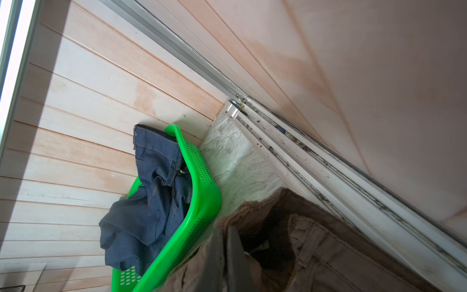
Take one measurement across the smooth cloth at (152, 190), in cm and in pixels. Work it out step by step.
True size ≈ 34.1 cm
Opposite edges: (124, 270), (173, 136)
Size in the image = √((173 - 124)² + (270 - 136)²) = 143 px
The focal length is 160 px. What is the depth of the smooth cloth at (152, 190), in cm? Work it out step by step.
Distance = focal length × true size / size in the image = 160 × 34.1 / 143 = 38.2 cm
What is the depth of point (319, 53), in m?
0.070
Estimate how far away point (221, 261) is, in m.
0.069
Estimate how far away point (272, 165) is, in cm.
29.0
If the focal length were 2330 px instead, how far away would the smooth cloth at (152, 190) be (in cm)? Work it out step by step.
Distance = focal length × true size / size in the image = 2330 × 34.1 / 143 = 555.6 cm
